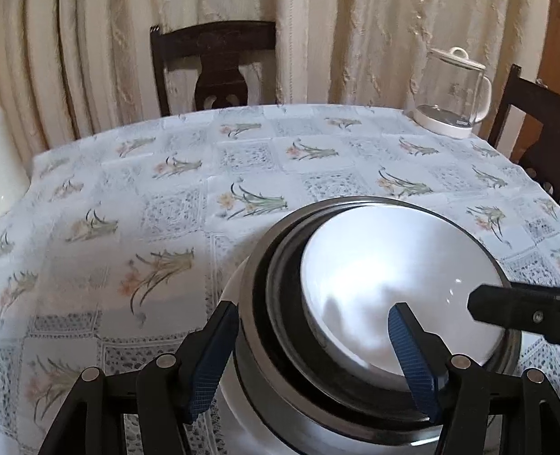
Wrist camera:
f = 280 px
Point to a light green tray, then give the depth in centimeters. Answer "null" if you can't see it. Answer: null
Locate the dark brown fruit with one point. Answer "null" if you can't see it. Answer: null
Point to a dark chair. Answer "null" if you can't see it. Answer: (217, 62)
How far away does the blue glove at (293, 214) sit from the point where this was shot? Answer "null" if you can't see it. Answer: null
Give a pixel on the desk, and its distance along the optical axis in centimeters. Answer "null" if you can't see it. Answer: (265, 162), 38.6 centimeters
